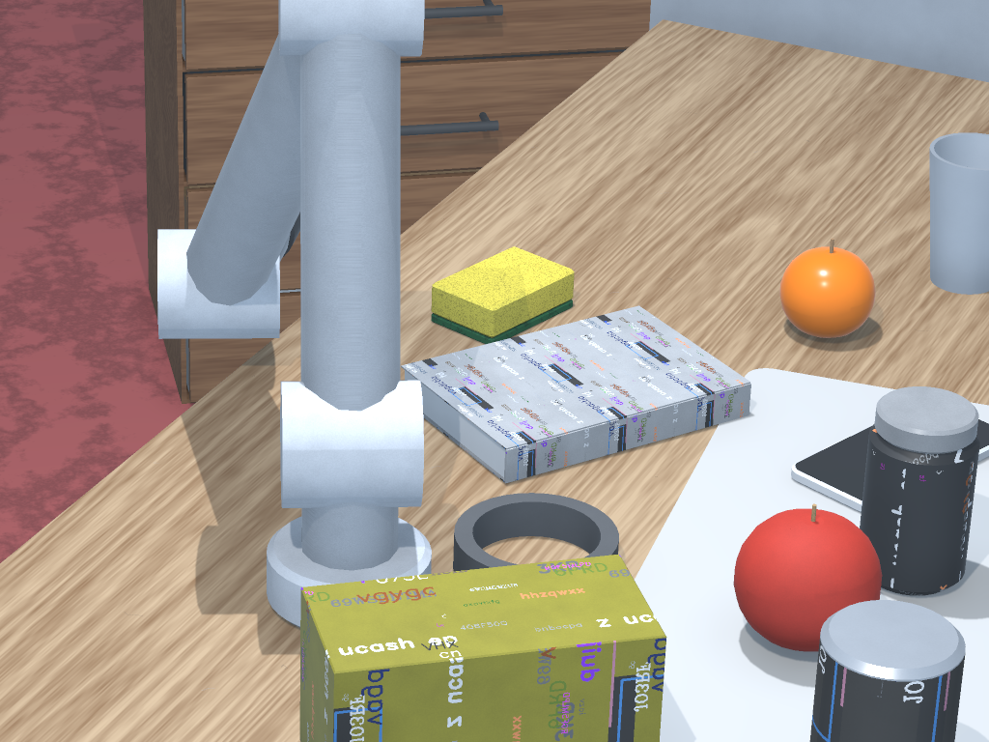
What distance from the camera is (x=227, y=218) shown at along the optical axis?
75.67 inches

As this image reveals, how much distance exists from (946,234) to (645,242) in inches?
8.77

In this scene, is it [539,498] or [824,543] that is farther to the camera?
[539,498]

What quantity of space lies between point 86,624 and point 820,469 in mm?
478

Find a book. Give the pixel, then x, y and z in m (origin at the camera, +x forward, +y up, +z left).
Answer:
[577, 392], at (1.997, -0.014, -0.053)

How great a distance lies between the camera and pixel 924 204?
7.690ft

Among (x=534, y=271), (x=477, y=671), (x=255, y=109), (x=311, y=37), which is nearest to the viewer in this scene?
(x=477, y=671)

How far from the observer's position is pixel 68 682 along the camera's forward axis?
1.72 metres

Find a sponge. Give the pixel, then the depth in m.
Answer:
(502, 296), 2.110 m

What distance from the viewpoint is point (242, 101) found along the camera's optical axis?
3.29 meters

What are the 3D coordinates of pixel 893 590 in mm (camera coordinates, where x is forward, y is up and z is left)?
(1832, -129, -235)

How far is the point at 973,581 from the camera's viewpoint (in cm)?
185.1

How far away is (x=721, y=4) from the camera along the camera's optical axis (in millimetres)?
2645

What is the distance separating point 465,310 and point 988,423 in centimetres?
36.2

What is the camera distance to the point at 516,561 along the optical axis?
1855mm

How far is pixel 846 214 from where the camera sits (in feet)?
7.62

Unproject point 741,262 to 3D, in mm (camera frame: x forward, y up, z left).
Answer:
(2241, 78, -178)

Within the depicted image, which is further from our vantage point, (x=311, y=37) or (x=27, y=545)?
(x=27, y=545)

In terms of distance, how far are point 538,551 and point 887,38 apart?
2.872 ft
